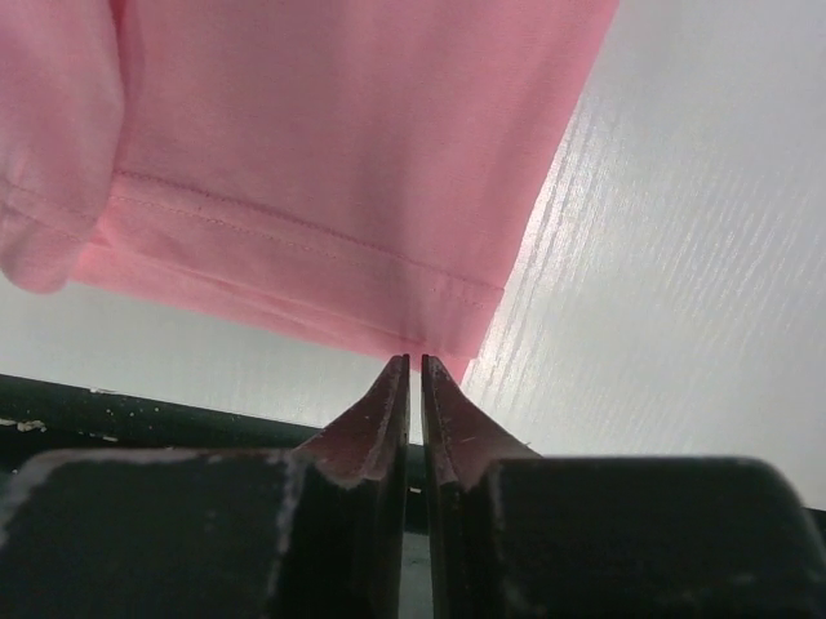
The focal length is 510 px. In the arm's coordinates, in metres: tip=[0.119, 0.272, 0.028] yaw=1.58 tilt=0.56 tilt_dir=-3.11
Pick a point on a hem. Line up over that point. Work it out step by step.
Hem: pixel (329, 253)
Where the gripper would land: (413, 349)
Gap right in the picture ≈ -0.024 m
Gap up in the picture ≈ 0.031 m
Picture right, in the arm's axes = (cos(yaw), sin(yaw)) = (cos(1.58), sin(1.58)) = (-0.009, 1.000)
Picture up, in the arm's axes = (-sin(yaw), cos(yaw)) = (-1.000, -0.009)
Move = gap right · picture right + gap up · picture up = -0.024 · (-0.009, 1.000) + 0.031 · (-1.000, -0.009) = (-0.031, -0.024) m
Goal = tip + move = (0.119, 0.272) + (-0.031, -0.024) = (0.088, 0.248) m
Distance to move = √((-0.031)² + (-0.024)²) = 0.039 m
Lined up to begin with (within 0.02 m)? 0.039 ≥ 0.02, so no
